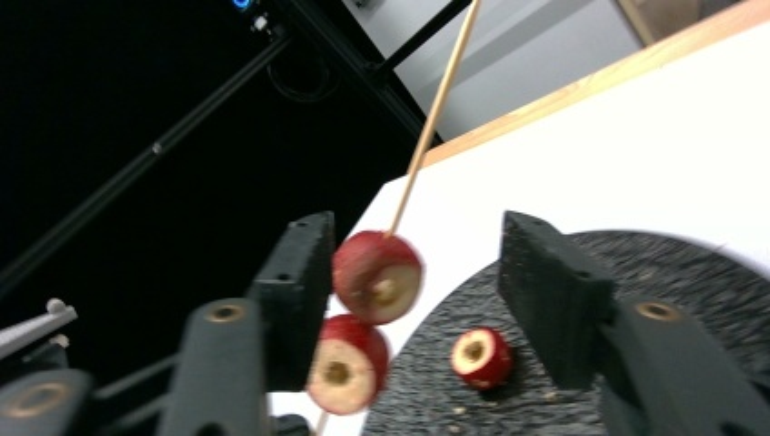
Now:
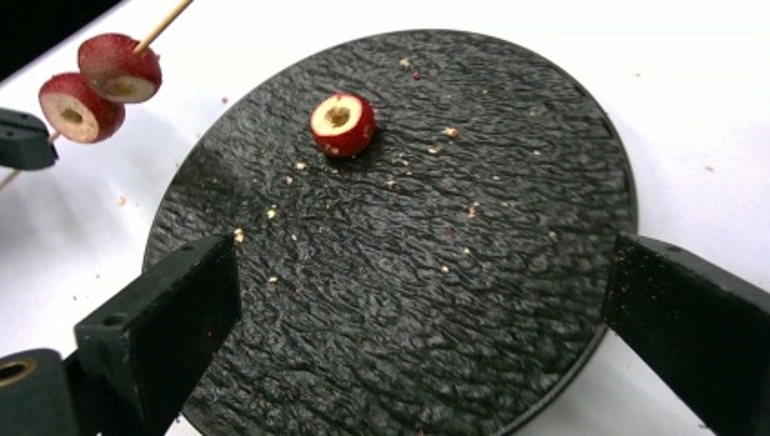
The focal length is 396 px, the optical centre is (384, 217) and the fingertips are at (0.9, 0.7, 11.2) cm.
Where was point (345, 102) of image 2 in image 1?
[476, 336]
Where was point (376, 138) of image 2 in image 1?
[516, 357]
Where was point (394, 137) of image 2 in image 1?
[530, 350]
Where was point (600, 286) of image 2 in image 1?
out of view
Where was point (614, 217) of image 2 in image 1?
out of view
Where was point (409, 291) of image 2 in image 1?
out of view
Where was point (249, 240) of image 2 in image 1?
out of view
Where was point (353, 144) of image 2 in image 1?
[496, 371]
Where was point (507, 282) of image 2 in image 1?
out of view
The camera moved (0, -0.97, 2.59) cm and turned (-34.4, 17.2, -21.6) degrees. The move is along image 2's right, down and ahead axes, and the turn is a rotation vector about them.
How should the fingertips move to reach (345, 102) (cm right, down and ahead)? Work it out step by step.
In image 1: (476, 336)
Lens distortion: small
With the camera's turn undone = (476, 336) rotated by (34.4, -17.2, 21.6) degrees = (351, 97)
Shift in x = 351 - 345 = 6 px, too small to triangulate
Depth ≈ 18.8 cm
Right of the camera = (x - centre x) * depth / focal length = (345 - 384) * 18.8 / 396 = -1.9 cm
Down from the camera = (y - centre y) * depth / focal length = (102 - 217) * 18.8 / 396 = -5.5 cm
Offset = (right, down, depth) - fingertips = (-1.9, -5.5, 18.8) - (0.9, 0.7, 11.2) = (-2.8, -6.2, 7.6) cm
Between the fingers? no
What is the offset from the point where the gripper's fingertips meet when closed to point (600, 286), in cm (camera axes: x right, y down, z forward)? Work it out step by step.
In image 1: out of view, so can't triangulate
Depth ≈ 12.4 cm
Right of the camera = (x - centre x) * depth / focal length = (600 - 384) * 12.4 / 396 = 6.8 cm
Down from the camera = (y - centre y) * depth / focal length = (286 - 217) * 12.4 / 396 = 2.2 cm
Offset = (right, down, depth) - fingertips = (6.8, 2.2, 12.4) - (0.9, 0.7, 11.2) = (5.9, 1.5, 1.2) cm
Between the fingers? no
